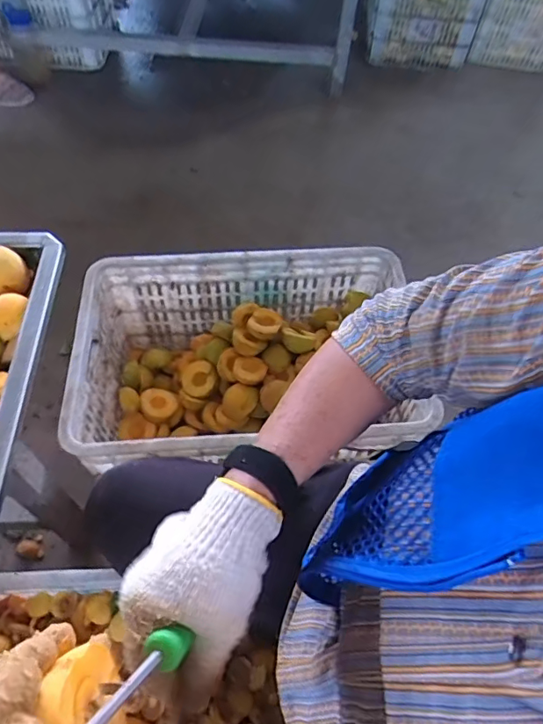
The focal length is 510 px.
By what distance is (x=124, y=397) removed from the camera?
0.899m

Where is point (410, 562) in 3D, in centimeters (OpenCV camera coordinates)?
(8.0, 11.6, 29.2)

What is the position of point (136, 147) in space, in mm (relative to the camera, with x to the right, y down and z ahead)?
(-396, -631, 1484)

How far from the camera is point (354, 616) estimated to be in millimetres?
343

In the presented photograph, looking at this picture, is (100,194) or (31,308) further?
(100,194)

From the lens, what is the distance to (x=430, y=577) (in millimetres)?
275

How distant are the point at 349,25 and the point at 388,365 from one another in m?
1.287

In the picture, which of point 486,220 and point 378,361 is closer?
point 378,361

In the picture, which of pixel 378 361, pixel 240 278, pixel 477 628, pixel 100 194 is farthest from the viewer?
pixel 100 194

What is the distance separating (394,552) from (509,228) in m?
1.517

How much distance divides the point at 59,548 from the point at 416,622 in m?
0.717

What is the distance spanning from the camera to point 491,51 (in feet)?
5.286

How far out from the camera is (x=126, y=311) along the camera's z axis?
931 millimetres

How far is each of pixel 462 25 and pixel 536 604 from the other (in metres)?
1.777

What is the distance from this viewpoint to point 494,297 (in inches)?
11.68

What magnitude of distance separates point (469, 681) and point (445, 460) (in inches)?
4.45

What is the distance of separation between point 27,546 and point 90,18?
1.438 m

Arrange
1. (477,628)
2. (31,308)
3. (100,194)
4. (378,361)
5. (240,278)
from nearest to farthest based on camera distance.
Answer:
(477,628), (378,361), (31,308), (240,278), (100,194)

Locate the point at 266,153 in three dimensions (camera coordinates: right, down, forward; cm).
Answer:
(-1.3, -58.1, 140.7)

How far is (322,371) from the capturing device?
38.2 cm

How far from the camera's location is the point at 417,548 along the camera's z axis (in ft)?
0.957

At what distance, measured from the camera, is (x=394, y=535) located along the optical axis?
0.310m
